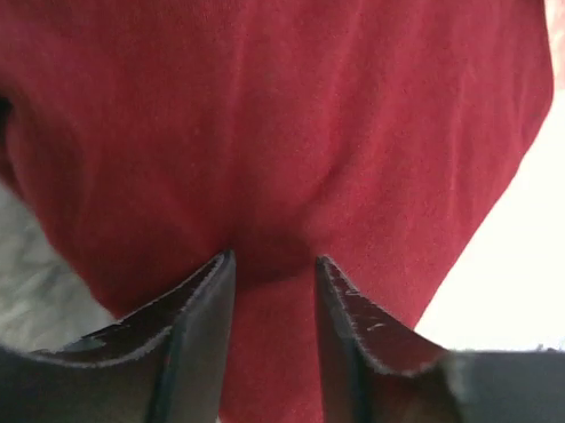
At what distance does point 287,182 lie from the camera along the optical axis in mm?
147

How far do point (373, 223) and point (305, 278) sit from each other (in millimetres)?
40

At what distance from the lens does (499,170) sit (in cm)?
26.7

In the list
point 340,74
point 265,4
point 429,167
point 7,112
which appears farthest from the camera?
point 429,167

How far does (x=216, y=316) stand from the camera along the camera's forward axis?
4.67 inches

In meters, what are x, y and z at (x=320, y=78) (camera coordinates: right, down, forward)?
(0.013, -0.044, 0.148)

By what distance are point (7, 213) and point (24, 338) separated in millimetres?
35

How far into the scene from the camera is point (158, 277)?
126 mm

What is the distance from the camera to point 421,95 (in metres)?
0.194

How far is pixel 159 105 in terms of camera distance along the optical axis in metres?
0.117

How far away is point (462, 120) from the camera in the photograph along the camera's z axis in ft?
0.724

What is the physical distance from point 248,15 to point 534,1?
0.653 ft

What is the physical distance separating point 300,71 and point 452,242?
0.474ft

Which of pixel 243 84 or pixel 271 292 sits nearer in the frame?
pixel 243 84

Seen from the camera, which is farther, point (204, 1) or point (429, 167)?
point (429, 167)

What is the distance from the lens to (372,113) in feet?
0.558

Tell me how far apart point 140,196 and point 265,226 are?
0.046 m

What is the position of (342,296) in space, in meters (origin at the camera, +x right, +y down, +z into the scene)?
(0.014, 0.020, 0.104)

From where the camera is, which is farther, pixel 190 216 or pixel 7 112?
pixel 190 216

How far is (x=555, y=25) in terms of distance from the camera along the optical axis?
319 mm

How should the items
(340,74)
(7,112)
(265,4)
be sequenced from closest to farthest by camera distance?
1. (7,112)
2. (265,4)
3. (340,74)

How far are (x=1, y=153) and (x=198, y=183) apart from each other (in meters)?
0.049

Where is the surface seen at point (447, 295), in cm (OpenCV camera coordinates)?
(11.5, 5.8, 30.8)
